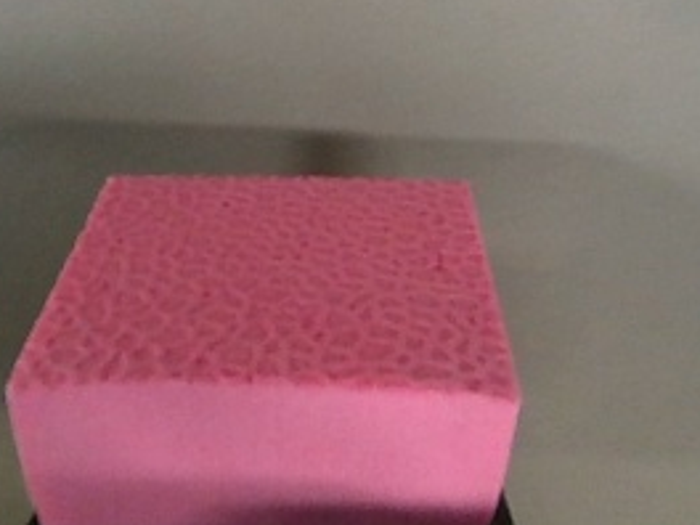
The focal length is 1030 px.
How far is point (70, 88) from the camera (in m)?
0.215
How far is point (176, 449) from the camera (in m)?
0.114
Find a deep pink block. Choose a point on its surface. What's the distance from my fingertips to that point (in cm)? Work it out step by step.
Where the fingertips would meet: pixel (280, 486), depth ≈ 16.4 cm
Deep pink block: pixel (263, 393), depth ≈ 11.2 cm
Forward = object depth - fingertip depth = 11.2 - 16.4 = -5.2 cm
Right of the fingertips ≈ 0.2 cm
Down from the fingertips ≈ -2.9 cm
Straight-line distance = sqrt(forward^2 + right^2 + down^2) = sqrt((-5.2)^2 + 0.2^2 + (-2.9)^2) = 6.0 cm
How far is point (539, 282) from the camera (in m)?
0.217
